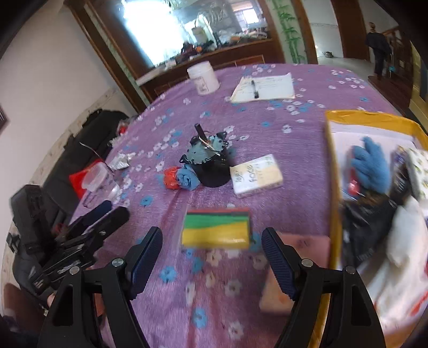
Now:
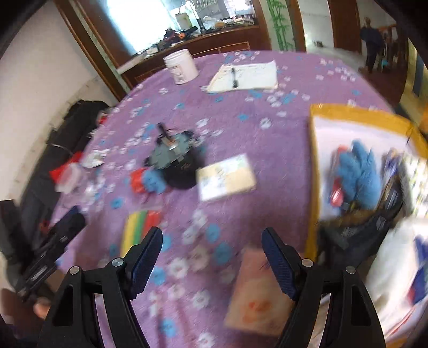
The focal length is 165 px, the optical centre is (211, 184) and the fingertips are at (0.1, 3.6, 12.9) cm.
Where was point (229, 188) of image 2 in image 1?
[260, 183]
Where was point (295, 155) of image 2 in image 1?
[315, 155]
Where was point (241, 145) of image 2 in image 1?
[267, 148]
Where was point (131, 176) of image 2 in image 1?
[164, 173]
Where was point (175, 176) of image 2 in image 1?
[208, 174]
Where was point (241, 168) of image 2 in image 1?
[270, 165]
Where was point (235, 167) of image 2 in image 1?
[265, 164]
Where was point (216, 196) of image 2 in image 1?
[248, 190]
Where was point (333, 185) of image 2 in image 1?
[350, 178]
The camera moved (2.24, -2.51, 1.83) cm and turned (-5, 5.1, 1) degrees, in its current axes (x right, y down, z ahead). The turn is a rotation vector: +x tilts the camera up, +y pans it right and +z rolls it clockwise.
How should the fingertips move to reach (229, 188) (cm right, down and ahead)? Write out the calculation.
In image 1: (260, 183)
Lens distortion: small
Corrected for the turn = (260, 183) rotated by (5, -5.1, -1) degrees = (244, 168)
Disparity in y = 168 - 188 = -20 px
Pixels from centre = 168 - 184 = -16 px
Depth = (focal length × move down - pixels from centre × move ahead) / disparity = (165 × (-2.51) - (-16) × 1.83) / (-20) = (-414.15 - (-29.28)) / (-20) = -384.87 / (-20) = 19.2 cm
Right of the camera = (x - centre x) × depth / focal length = (229 - 211) × 19.2 / 165 = 2.1 cm
Down from the camera = (y - centre y) × depth / focal length = (188 - 184) × 19.2 / 165 = 0.5 cm
From the fingertips = (right, down, depth) - fingertips = (2.1, 0.5, 19.2) - (0.1, 3.6, 12.9) = (2.0, -3.1, 6.3) cm
Between the fingers? no
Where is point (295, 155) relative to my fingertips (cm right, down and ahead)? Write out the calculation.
In image 1: (315, 155)
Lens distortion: too large to triangulate
Depth by eye ≈ 19.7 cm
Right of the camera ≈ 11.3 cm
Down from the camera ≈ -4.0 cm
From the fingertips = (right, down, depth) - fingertips = (11.3, -4.0, 19.7) - (0.1, 3.6, 12.9) = (11.2, -7.6, 6.8) cm
Between the fingers? no
